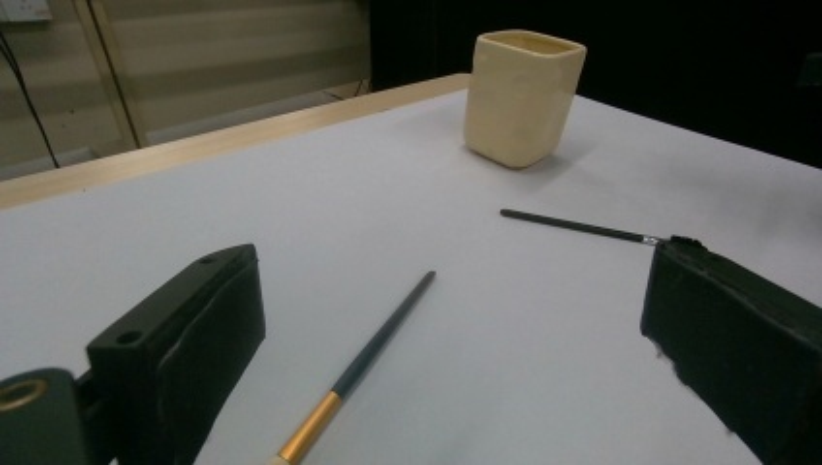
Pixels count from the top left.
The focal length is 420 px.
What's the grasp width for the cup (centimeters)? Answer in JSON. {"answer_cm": 9.5}
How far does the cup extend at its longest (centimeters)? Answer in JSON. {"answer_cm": 13.5}
